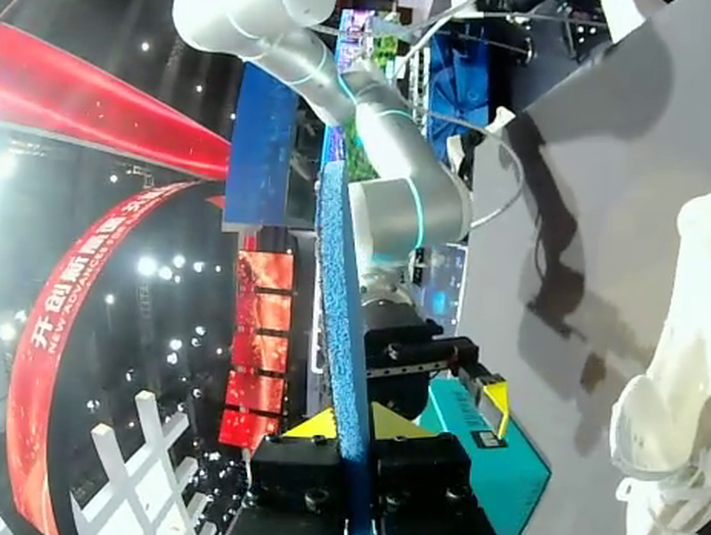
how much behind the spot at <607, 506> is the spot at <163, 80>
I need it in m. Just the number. 4.0
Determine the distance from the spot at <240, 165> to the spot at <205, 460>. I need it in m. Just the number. 6.4
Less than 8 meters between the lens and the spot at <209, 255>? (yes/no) Yes
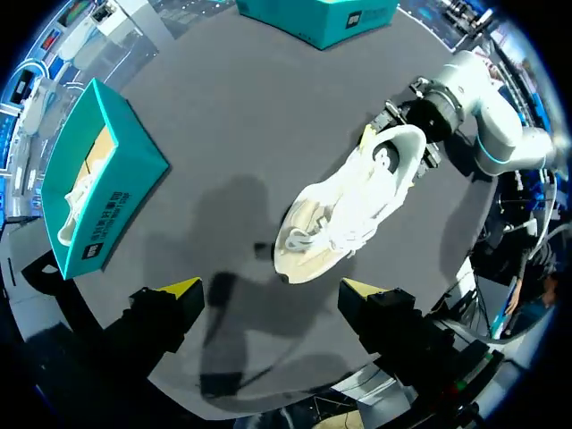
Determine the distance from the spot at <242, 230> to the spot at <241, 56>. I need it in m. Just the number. 0.4
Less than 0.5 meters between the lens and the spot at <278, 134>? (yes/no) Yes
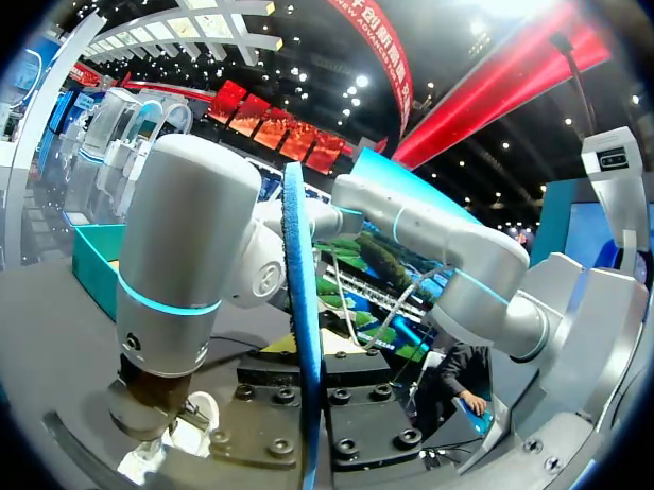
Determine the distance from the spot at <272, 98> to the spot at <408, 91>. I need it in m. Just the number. 4.4
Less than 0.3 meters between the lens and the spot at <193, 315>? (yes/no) Yes
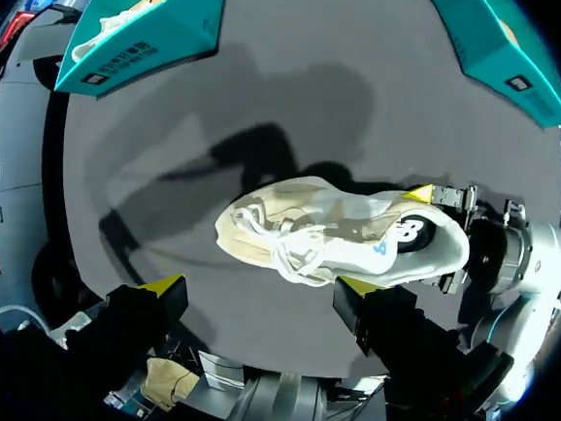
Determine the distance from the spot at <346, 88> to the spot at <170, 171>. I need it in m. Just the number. 0.3
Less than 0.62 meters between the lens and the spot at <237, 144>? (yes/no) Yes
